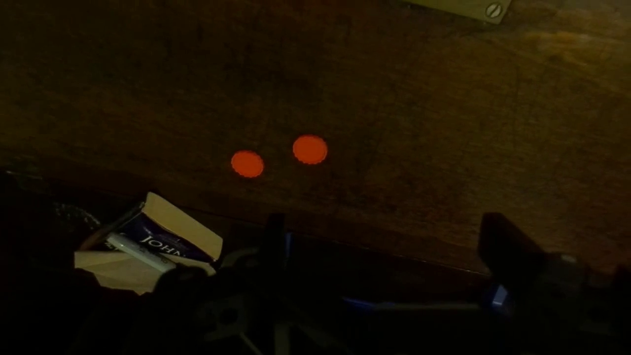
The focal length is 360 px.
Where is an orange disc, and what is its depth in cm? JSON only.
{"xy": [309, 148], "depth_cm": 33.5}
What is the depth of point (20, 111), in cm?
35.8
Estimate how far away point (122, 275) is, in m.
0.51
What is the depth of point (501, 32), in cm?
24.3
